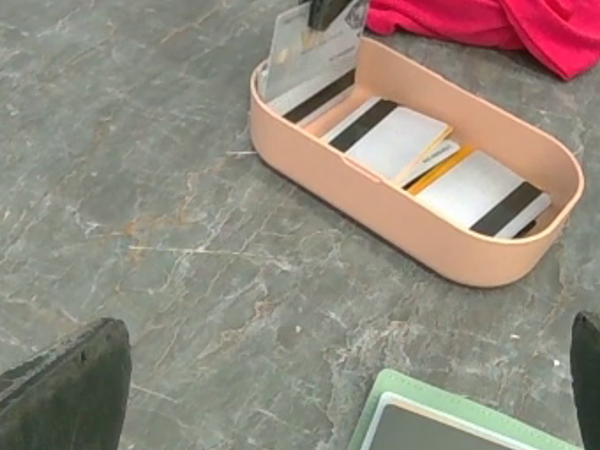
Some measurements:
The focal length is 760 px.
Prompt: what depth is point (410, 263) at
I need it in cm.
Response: 40.6

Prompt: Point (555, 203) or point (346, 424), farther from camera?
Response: point (555, 203)

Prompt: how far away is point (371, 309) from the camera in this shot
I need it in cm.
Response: 38.3

